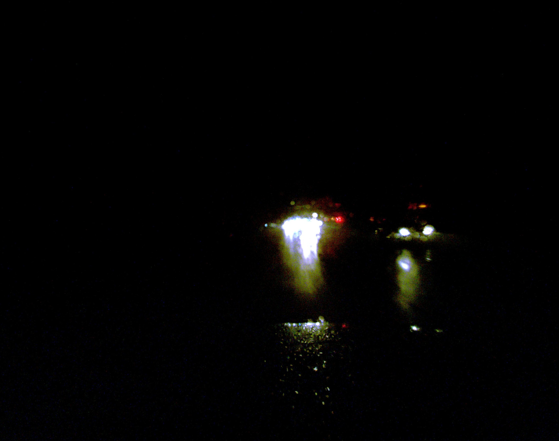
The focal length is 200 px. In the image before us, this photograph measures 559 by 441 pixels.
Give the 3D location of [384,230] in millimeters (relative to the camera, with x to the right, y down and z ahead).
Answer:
(6739, 509, 12772)

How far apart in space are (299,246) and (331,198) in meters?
47.0

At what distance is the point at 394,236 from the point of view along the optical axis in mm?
12450

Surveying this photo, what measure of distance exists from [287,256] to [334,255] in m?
2.17

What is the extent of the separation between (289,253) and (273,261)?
4.55 ft

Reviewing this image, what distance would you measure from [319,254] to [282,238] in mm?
9339

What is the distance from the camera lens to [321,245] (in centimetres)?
1258

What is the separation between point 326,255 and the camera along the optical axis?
30.0 feet

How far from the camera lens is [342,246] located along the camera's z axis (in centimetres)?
1173

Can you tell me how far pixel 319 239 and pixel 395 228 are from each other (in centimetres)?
590

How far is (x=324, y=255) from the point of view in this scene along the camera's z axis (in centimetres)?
917

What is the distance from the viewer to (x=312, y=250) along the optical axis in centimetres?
1058

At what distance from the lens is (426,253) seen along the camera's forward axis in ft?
29.2

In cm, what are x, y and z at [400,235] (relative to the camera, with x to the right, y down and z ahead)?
(758, 79, 1237)

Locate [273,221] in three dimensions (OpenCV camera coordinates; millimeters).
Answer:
(-2987, -384, 78157)

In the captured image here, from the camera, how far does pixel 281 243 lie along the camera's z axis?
45.4ft

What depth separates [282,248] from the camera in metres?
11.9
